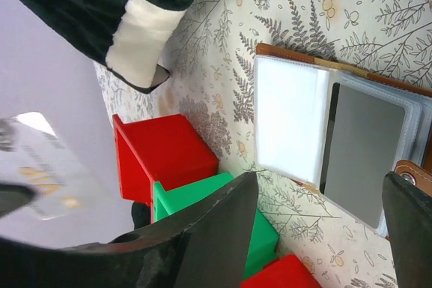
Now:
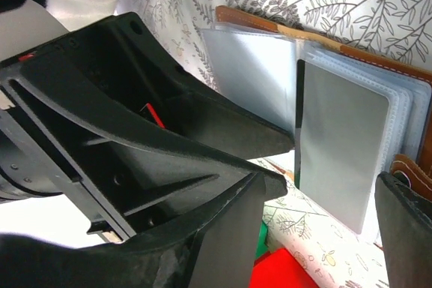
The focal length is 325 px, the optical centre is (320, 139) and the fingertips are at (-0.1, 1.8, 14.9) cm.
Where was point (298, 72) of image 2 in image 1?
[332, 92]
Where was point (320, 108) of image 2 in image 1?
[348, 120]
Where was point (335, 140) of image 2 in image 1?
[358, 146]
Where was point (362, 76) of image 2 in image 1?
[386, 93]
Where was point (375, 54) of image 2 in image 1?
[395, 80]
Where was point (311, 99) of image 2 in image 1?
[341, 114]
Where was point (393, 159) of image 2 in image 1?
[399, 163]
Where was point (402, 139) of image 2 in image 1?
[413, 141]
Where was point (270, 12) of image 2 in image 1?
[310, 47]
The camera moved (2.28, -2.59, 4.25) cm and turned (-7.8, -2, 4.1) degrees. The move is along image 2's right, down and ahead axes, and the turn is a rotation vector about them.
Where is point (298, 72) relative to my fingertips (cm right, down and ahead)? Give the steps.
Match in image 1: (332, 92)
Lens distortion: small
Without the rotation = (332, 92) rotated by (7.8, 2, -4.1) degrees = (339, 44)
Shift in x = 339 − 298 = 41 px
Pixels from centre = 339 − 320 = 19 px
Depth = (focal length × move right − pixels from centre × move ahead) ÷ shift = (325 × 2.28 − 19 × 4.25) ÷ 41 = (741 − 80.75) ÷ 41 = 660.25 ÷ 41 = 16.1 cm
Right of the camera = (x − centre x) × depth ÷ focal length = (298 − 320) × 16.1 ÷ 325 = -1.1 cm
Down from the camera = (y − centre y) × depth ÷ focal length = (72 − 139) × 16.1 ÷ 325 = -3.3 cm
Offset = (right, down, depth) − fingertips = (-1.1, -3.3, 16.1) − (-0.1, 1.8, 14.9) = (-1.0, -5.1, 1.2) cm
Between the fingers? no
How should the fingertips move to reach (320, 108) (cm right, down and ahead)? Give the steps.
Match in image 1: (348, 120)
Lens distortion: small
Without the rotation = (348, 120) rotated by (7.8, 2, -4.1) degrees = (357, 72)
Shift in x = 357 − 320 = 37 px
Pixels from centre = 357 − 320 = 37 px
Depth = (focal length × move right − pixels from centre × move ahead) ÷ shift = (325 × 2.28 − 37 × 4.25) ÷ 37 = (741 − 157.25) ÷ 37 = 583.75 ÷ 37 = 15.8 cm
Right of the camera = (x − centre x) × depth ÷ focal length = (320 − 320) × 15.8 ÷ 325 = 0.0 cm
Down from the camera = (y − centre y) × depth ÷ focal length = (108 − 139) × 15.8 ÷ 325 = -1.5 cm
Offset = (right, down, depth) − fingertips = (0.0, -1.5, 15.8) − (-0.1, 1.8, 14.9) = (0.1, -3.3, 0.9) cm
Between the fingers? no
